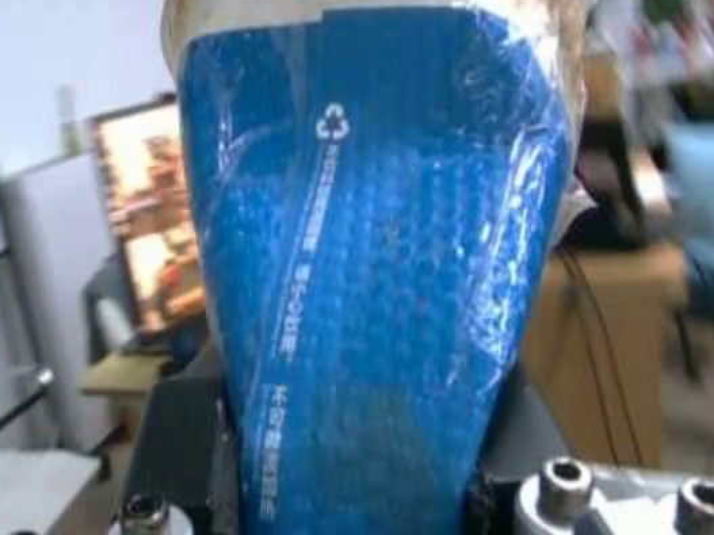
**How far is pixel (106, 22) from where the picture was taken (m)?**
About 3.143 metres.

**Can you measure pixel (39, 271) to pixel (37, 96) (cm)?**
About 59.5 centimetres.

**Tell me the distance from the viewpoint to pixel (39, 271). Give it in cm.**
About 260.8 centimetres.

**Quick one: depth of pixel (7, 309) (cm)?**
About 266.9 centimetres.

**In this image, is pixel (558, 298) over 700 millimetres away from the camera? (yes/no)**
Yes.

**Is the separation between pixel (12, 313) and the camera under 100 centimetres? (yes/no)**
No.

